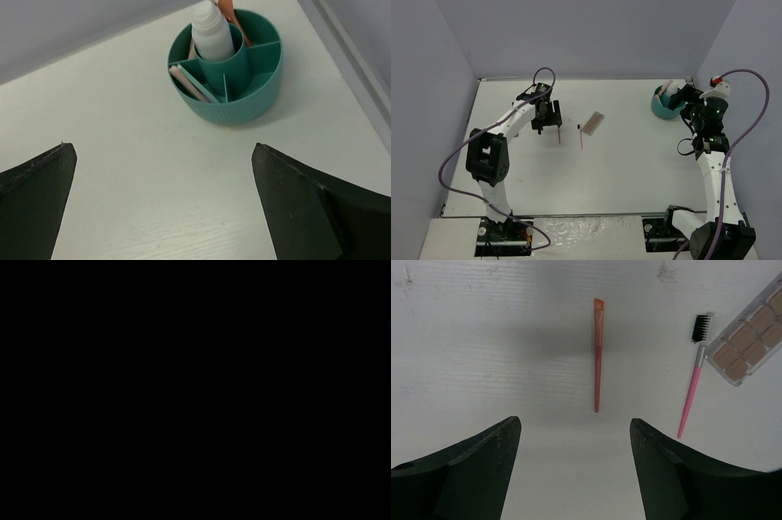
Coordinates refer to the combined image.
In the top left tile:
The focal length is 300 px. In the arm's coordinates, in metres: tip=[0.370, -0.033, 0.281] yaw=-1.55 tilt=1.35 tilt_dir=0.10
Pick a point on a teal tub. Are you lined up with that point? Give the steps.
Teal tub: at (247, 98)
Where the gripper would land if lowered straight down: (236, 217)
Error right in the image: about 0.038 m
Error up in the image: about 0.119 m
Image right, in the arm's axes = (cos(yaw), sin(yaw)) = (cos(-1.55), sin(-1.55)) = (0.021, -1.000)
Image up, in the arm's axes = (-sin(yaw), cos(yaw)) = (1.000, 0.021)
Move = error right * image right + error up * image up = 0.038 * (0.021, -1.000) + 0.119 * (1.000, 0.021) = (0.120, -0.036) m
New position = tip + move = (0.370, -0.033) + (0.120, -0.036) = (0.490, -0.069) m
Distance to move = sqrt(0.120^2 + (-0.036)^2) = 0.125 m
Lined up (within 0.02 m)? 0.125 >= 0.02, so no
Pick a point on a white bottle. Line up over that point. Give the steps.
White bottle: at (211, 30)
Where the gripper would land if lowered straight down: (236, 217)
Error right in the image: about 0.014 m (measured parallel to the ground, though from here the point appears left of the landing spot)
Error up in the image: about 0.173 m
Image right, in the arm's axes = (cos(yaw), sin(yaw)) = (cos(-1.55), sin(-1.55)) = (0.021, -1.000)
Image up, in the arm's axes = (-sin(yaw), cos(yaw)) = (1.000, 0.021)
Move = error right * image right + error up * image up = 0.014 * (0.021, -1.000) + 0.173 * (1.000, 0.021) = (0.173, -0.010) m
New position = tip + move = (0.370, -0.033) + (0.173, -0.010) = (0.543, -0.043) m
Distance to move = sqrt(0.173^2 + (-0.010)^2) = 0.173 m
Lined up before the move (within 0.02 m)? 0.173 >= 0.02, so no
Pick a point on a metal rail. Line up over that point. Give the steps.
Metal rail: at (346, 49)
Where the gripper would land if lowered straight down: (236, 217)
Error right in the image: about 0.187 m
Error up in the image: about 0.232 m
Image right, in the arm's axes = (cos(yaw), sin(yaw)) = (cos(-1.55), sin(-1.55)) = (0.021, -1.000)
Image up, in the arm's axes = (-sin(yaw), cos(yaw)) = (1.000, 0.021)
Move = error right * image right + error up * image up = 0.187 * (0.021, -1.000) + 0.232 * (1.000, 0.021) = (0.236, -0.182) m
New position = tip + move = (0.370, -0.033) + (0.236, -0.182) = (0.606, -0.215) m
Distance to move = sqrt(0.236^2 + (-0.182)^2) = 0.298 m
Lined up before the move (within 0.02 m)? 0.298 >= 0.02, so no
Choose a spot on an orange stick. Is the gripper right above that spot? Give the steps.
Orange stick: at (229, 7)
Where the gripper would land if lowered straight down: (236, 217)
Error right in the image: about 0.032 m (measured parallel to the ground, though from here the point appears left of the landing spot)
Error up in the image: about 0.254 m
Image right, in the arm's axes = (cos(yaw), sin(yaw)) = (cos(-1.55), sin(-1.55)) = (0.021, -1.000)
Image up, in the arm's axes = (-sin(yaw), cos(yaw)) = (1.000, 0.021)
Move = error right * image right + error up * image up = 0.032 * (0.021, -1.000) + 0.254 * (1.000, 0.021) = (0.255, -0.027) m
New position = tip + move = (0.370, -0.033) + (0.255, -0.027) = (0.625, -0.060) m
Distance to move = sqrt(0.255^2 + (-0.027)^2) = 0.256 m
Lined up (within 0.02 m)? 0.256 >= 0.02, so no
